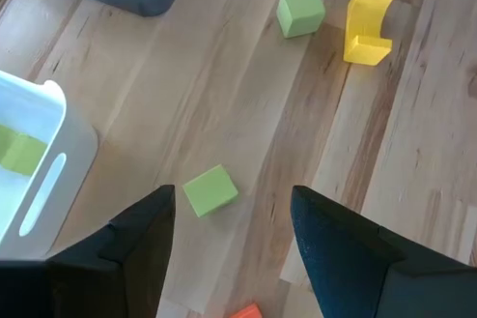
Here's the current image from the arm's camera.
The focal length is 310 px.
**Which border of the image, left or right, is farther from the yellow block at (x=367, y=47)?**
Left.

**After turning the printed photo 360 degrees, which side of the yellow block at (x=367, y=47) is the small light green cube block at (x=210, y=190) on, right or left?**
Left.

